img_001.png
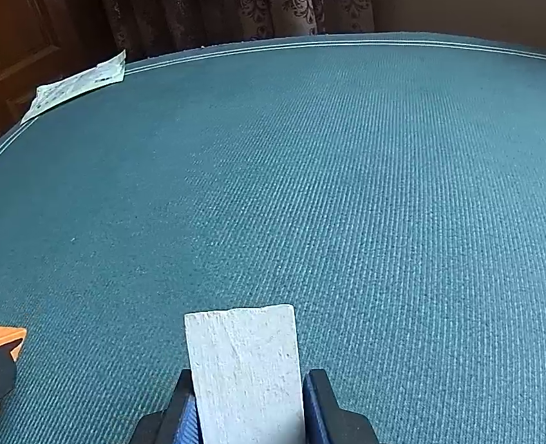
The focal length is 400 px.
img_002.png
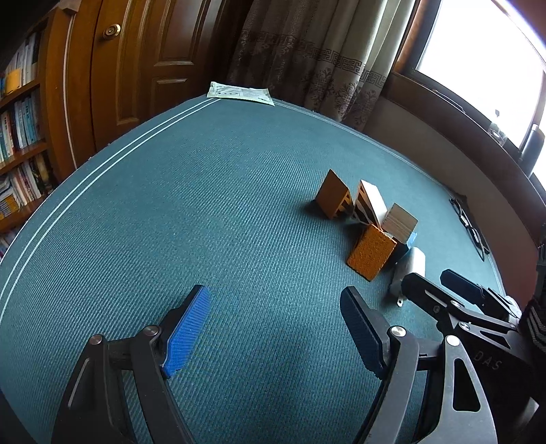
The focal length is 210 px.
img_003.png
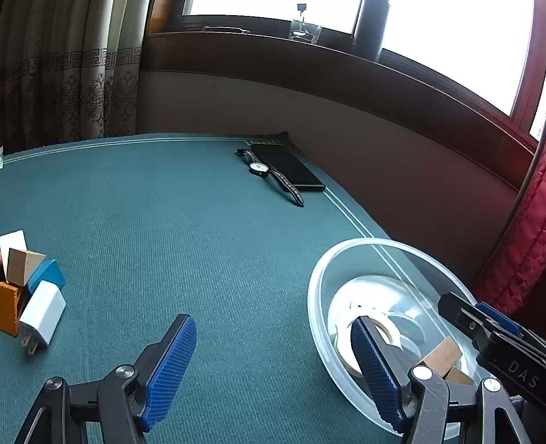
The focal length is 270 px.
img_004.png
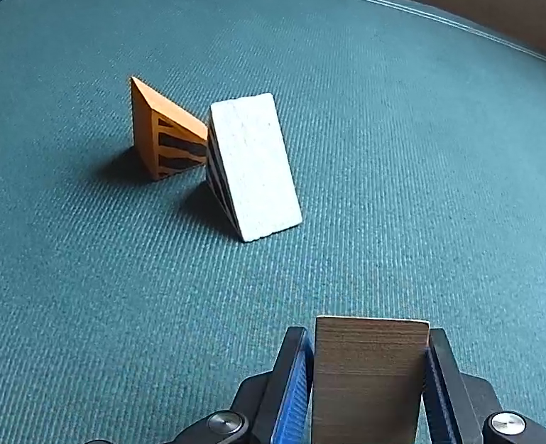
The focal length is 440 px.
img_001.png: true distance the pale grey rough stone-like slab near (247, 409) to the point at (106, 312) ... 99mm.
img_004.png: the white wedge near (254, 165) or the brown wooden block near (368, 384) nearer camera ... The brown wooden block.
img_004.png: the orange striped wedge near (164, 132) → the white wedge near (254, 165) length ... 42mm.
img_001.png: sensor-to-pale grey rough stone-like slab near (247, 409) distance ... 96mm.
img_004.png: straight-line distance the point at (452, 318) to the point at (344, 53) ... 229mm.
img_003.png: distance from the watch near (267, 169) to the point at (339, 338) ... 305mm.
